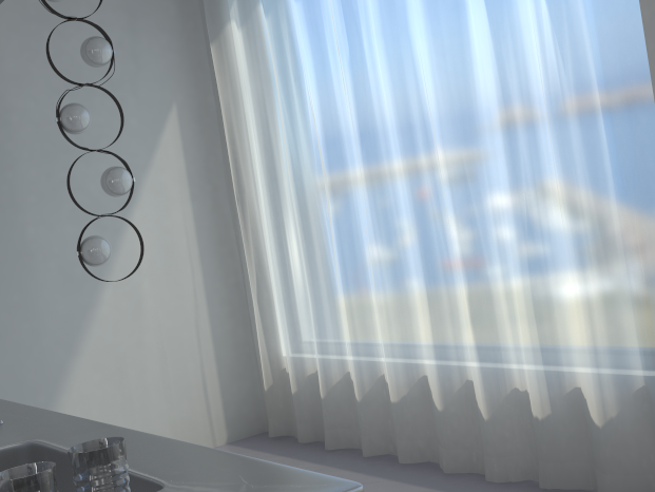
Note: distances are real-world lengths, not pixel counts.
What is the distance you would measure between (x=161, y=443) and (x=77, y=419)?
0.49 metres

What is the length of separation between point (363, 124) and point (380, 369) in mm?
1270

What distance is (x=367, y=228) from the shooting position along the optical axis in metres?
4.71

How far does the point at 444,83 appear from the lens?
4.07 meters

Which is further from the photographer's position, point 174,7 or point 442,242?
point 174,7

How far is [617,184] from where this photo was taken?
3443mm

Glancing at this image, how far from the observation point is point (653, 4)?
3.10m

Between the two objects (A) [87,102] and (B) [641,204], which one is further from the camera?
(A) [87,102]

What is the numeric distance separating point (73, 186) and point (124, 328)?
34.7 inches

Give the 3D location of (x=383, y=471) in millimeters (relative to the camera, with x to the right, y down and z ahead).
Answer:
(279, 1118, 4672)

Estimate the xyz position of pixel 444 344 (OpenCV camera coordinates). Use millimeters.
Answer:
(547, 460, 4360)

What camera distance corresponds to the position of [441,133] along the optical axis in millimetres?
4115

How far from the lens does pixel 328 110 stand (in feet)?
15.9

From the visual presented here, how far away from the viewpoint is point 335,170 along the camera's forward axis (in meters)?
4.86

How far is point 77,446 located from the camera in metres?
1.23

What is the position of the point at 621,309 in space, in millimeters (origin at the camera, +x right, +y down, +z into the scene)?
(1124, 244, 3533)

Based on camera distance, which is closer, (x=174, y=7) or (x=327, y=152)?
(x=327, y=152)

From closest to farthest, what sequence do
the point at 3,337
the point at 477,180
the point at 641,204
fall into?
the point at 641,204, the point at 477,180, the point at 3,337

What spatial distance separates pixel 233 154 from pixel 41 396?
5.79 ft

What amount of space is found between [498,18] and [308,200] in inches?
67.7

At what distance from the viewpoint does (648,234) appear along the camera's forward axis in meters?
3.30

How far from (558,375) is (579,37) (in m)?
1.36

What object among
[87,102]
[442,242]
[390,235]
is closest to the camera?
[442,242]
